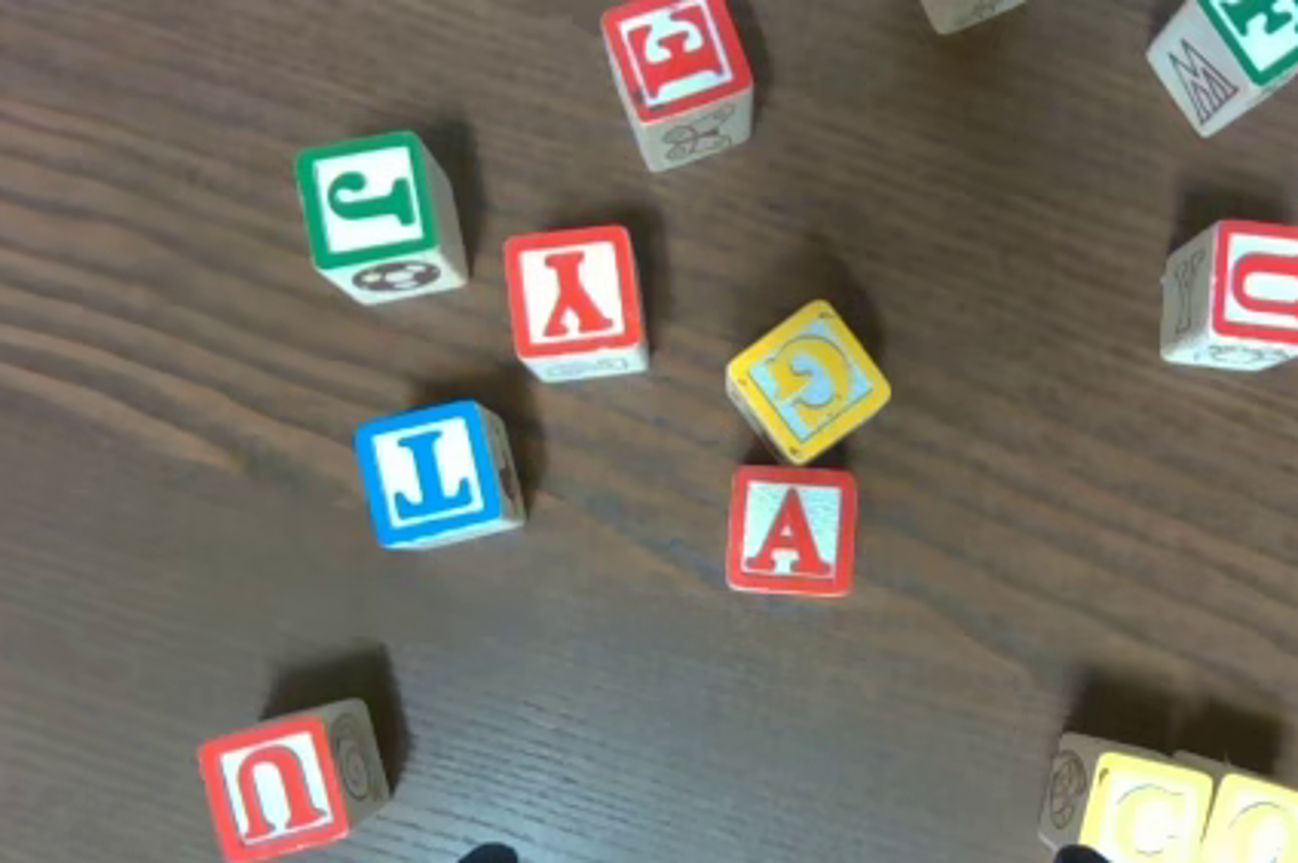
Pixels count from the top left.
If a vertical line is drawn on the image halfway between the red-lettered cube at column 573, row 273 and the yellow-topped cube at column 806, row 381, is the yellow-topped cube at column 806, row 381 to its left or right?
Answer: Right.
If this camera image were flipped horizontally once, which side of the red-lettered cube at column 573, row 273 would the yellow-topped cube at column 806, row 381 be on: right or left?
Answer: Left.
